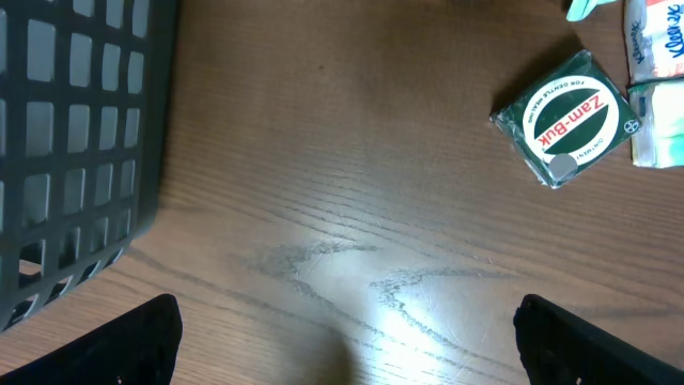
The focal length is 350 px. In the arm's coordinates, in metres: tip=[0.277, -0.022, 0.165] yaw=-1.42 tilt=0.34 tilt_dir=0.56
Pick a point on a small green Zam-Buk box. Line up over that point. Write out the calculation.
Small green Zam-Buk box: at (571, 119)
Going straight down, the gripper lands at: (376, 205)
Error right in the picture ≈ 0.122 m
Error up in the picture ≈ 0.063 m
Picture right, in the arm's axes = (cos(yaw), sin(yaw)) = (cos(-1.42), sin(-1.42)) = (0.150, -0.989)
Picture up, in the arm's axes = (-sin(yaw), cos(yaw)) = (0.989, 0.150)
Move = error right · picture right + error up · picture up = 0.122 · (0.150, -0.989) + 0.063 · (0.989, 0.150) = (0.081, -0.111) m
New position = tip + move = (0.277, -0.022) + (0.081, -0.111) = (0.358, -0.133) m
Length of the move = √(0.081² + (-0.111)²) = 0.137 m
Lined up before moving (within 0.02 m)? 0.137 ≥ 0.02, so no
